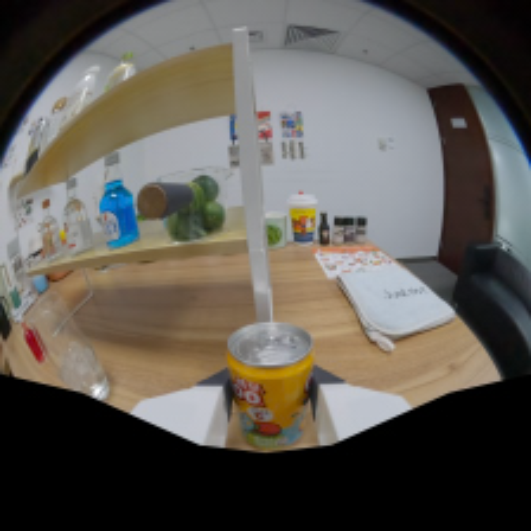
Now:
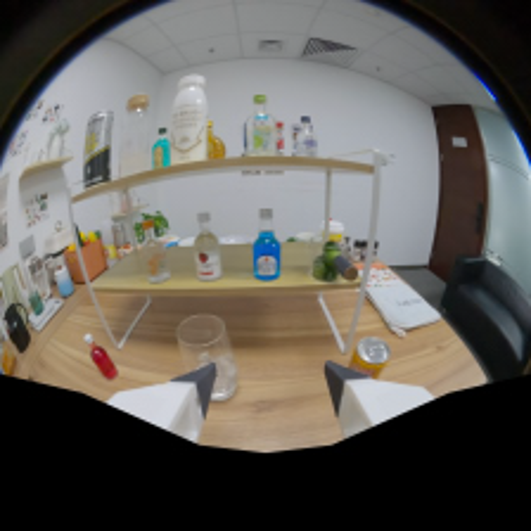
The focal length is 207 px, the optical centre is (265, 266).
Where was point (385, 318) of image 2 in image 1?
[361, 318]
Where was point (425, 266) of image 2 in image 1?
[434, 258]
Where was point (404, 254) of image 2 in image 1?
[411, 246]
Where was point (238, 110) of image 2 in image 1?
hidden
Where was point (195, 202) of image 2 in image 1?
hidden
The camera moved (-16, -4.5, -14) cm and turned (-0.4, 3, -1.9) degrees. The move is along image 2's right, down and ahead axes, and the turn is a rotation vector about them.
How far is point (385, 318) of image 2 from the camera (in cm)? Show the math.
In image 1: (361, 318)
Lens distortion: too large to triangulate
Depth by eye ~ 41.8 cm
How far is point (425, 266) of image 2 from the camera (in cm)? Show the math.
In image 1: (434, 258)
Lens distortion: too large to triangulate
Depth by eye ~ 236.1 cm
